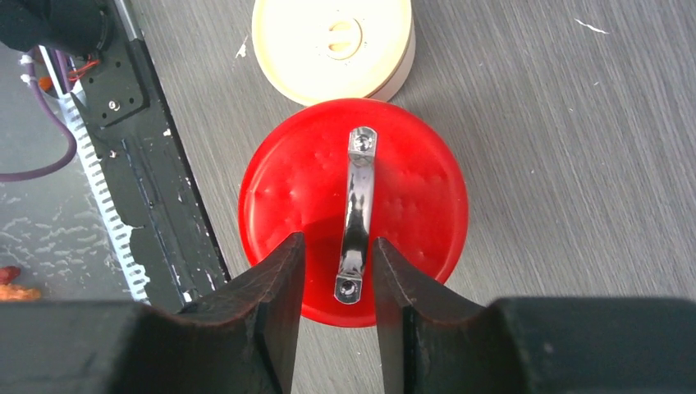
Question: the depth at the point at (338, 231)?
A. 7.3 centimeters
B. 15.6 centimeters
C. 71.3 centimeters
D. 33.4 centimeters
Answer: B

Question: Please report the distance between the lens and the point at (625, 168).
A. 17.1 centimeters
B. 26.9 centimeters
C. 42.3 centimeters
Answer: B

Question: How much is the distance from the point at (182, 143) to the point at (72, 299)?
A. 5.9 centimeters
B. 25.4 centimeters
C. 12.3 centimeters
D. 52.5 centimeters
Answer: B

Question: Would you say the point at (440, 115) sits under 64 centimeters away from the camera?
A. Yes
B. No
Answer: A

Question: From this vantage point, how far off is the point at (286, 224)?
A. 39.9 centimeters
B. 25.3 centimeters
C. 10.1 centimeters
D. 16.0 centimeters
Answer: D

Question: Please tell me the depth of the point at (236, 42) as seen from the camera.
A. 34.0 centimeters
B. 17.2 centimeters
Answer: A

